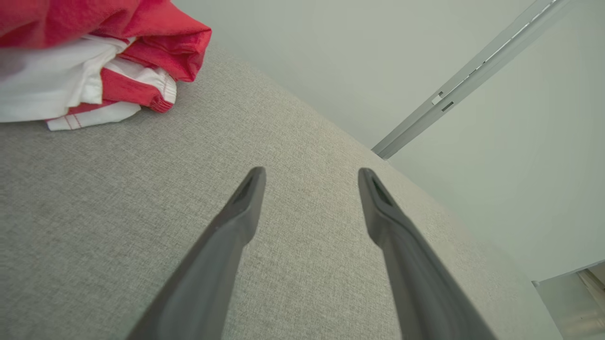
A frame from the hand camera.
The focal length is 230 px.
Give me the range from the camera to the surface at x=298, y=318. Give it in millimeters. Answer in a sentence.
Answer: From the lens, the surface at x=298, y=318 is about 165 millimeters away.
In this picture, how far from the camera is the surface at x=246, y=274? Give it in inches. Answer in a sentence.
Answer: The estimated depth of the surface at x=246, y=274 from the camera is 6.5 inches.
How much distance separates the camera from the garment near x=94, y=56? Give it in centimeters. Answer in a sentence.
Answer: The distance from the camera to the garment near x=94, y=56 is 14.4 centimeters.
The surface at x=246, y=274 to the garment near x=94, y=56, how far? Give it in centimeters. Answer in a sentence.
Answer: From the surface at x=246, y=274 to the garment near x=94, y=56 it is 17.9 centimeters.
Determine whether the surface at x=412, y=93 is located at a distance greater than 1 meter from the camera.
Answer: no
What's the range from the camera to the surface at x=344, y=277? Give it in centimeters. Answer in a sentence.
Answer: The camera sees the surface at x=344, y=277 at a depth of 20.8 centimeters.
